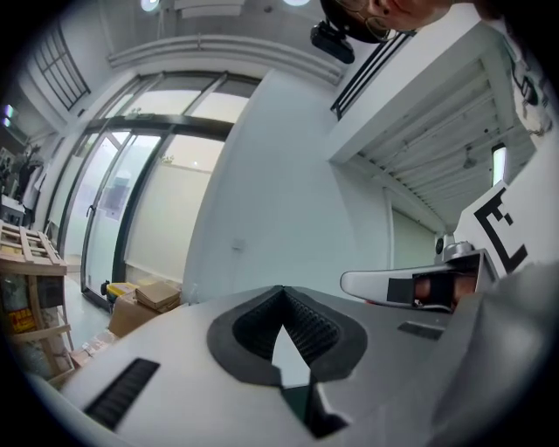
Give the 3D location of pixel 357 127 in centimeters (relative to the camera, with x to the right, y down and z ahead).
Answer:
(74.6, -93.3, 101.9)

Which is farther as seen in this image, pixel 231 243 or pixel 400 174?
pixel 400 174

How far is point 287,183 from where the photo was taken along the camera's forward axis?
1235 mm

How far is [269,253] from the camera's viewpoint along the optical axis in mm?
1055

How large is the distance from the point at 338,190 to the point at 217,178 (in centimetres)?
126.4

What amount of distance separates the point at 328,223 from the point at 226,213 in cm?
96.2

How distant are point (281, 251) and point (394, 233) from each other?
2.209 metres

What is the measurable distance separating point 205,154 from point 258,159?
2.521ft

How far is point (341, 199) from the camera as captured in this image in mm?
1409

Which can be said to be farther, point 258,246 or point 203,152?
point 203,152

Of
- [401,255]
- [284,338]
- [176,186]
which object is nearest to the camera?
[284,338]

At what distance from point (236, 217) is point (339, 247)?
102.8cm

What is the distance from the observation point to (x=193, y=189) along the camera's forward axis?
1264mm

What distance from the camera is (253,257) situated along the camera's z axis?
39.82 inches

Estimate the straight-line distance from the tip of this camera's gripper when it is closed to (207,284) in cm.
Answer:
103.2

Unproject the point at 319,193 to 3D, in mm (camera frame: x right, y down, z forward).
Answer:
(393, -299, 1324)

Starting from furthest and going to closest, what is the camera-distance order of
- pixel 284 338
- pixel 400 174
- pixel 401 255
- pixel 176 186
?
pixel 401 255 > pixel 400 174 > pixel 176 186 > pixel 284 338

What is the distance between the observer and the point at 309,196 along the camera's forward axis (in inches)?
50.37

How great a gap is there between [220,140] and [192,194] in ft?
2.627

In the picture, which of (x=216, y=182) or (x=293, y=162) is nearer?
(x=216, y=182)

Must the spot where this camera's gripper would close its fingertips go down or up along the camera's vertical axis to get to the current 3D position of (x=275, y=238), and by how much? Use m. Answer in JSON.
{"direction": "down", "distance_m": 0.087}

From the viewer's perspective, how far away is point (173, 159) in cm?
125.0

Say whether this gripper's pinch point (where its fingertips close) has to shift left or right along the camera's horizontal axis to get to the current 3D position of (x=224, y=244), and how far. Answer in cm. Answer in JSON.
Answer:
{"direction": "left", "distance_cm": 45.2}

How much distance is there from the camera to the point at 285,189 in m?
1.214

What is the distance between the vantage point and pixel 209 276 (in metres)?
0.882

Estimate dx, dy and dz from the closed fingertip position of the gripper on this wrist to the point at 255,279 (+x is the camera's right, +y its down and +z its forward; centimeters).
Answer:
(-21.2, 40.3, 86.8)

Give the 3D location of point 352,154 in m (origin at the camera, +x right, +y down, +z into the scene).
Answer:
(0.815, -0.783, 1.311)
